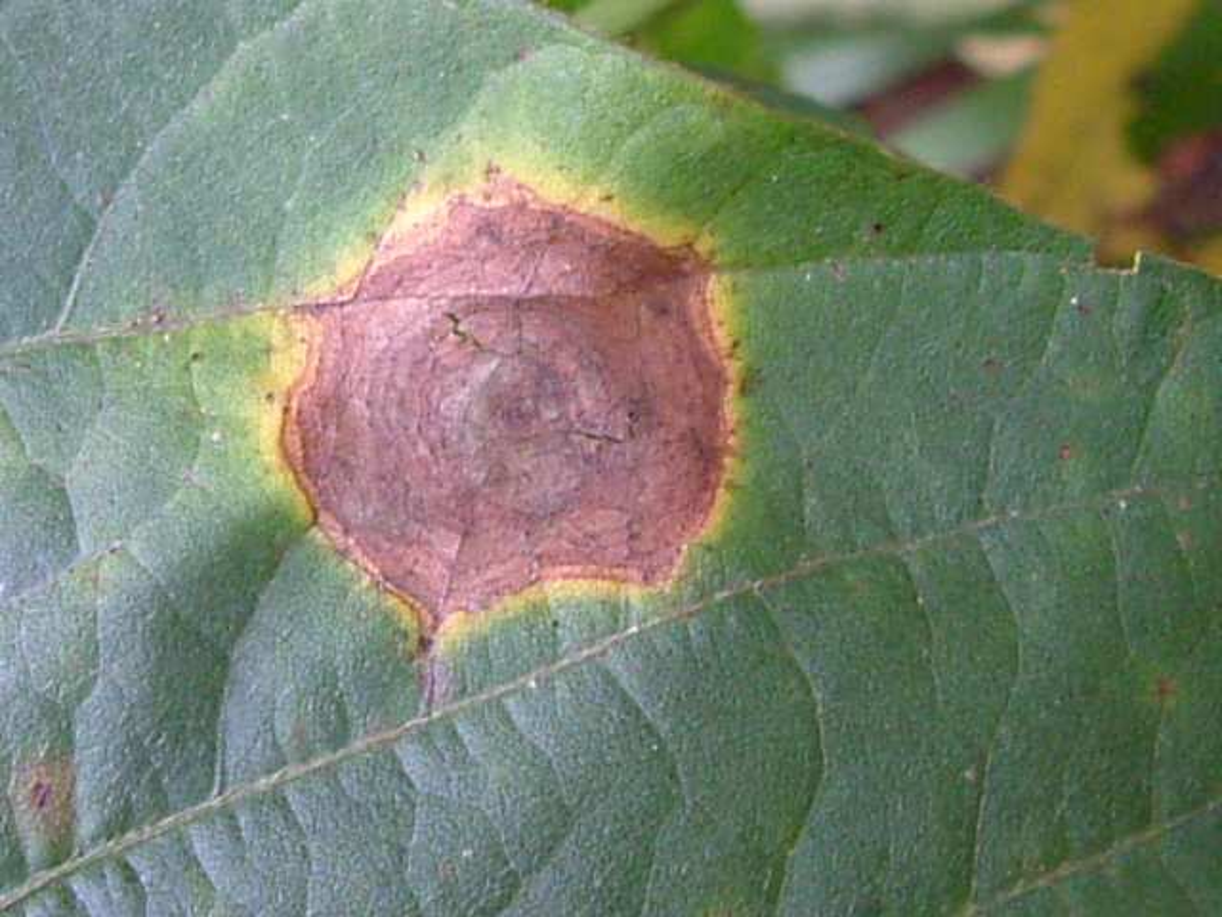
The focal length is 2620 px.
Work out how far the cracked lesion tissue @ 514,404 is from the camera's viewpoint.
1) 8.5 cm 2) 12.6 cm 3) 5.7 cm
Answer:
2) 12.6 cm
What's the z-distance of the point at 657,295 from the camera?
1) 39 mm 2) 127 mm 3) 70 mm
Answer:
2) 127 mm
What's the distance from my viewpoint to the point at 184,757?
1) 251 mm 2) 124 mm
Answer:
2) 124 mm
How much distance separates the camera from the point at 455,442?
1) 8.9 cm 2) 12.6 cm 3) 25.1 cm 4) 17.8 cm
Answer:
2) 12.6 cm
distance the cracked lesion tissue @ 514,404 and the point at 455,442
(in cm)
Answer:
0.3 cm
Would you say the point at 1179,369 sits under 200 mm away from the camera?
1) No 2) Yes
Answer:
2) Yes
